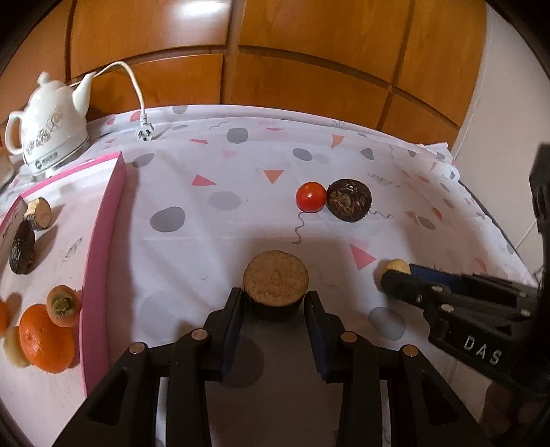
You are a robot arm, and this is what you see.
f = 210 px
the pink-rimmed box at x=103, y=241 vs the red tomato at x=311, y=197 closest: The pink-rimmed box.
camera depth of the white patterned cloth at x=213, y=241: 152 millimetres.
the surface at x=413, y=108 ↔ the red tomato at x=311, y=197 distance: 514 millimetres.
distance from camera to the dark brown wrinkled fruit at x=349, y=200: 185 millimetres.
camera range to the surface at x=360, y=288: 144 millimetres.
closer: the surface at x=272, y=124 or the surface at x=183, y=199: The surface at x=183, y=199.
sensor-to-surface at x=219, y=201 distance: 185 millimetres.
